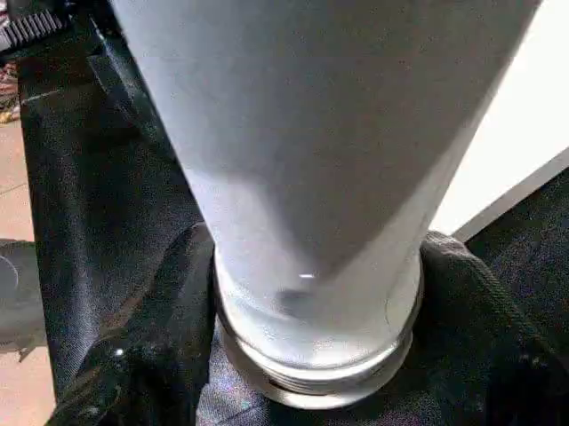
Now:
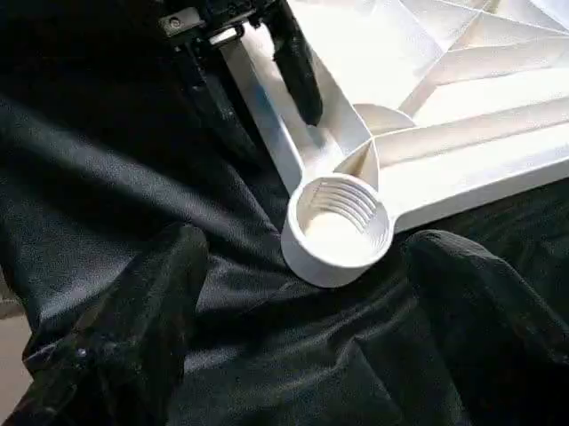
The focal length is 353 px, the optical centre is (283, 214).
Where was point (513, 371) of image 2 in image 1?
on the gripper
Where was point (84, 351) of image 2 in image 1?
on the gripper
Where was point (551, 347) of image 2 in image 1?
on the gripper
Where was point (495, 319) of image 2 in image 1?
on the gripper
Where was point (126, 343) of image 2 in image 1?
on the gripper
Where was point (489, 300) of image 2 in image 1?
on the gripper
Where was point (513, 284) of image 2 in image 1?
on the gripper
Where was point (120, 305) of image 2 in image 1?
on the gripper
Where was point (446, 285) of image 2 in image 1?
on the gripper
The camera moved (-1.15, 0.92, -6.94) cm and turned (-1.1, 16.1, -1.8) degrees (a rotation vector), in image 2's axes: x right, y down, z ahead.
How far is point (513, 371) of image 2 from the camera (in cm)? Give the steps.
Match in image 1: it moves with the camera, so can't triangulate
Depth ≈ 6.1 cm
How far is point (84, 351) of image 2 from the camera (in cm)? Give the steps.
Match in image 1: it moves with the camera, so can't triangulate
Depth ≈ 5.9 cm
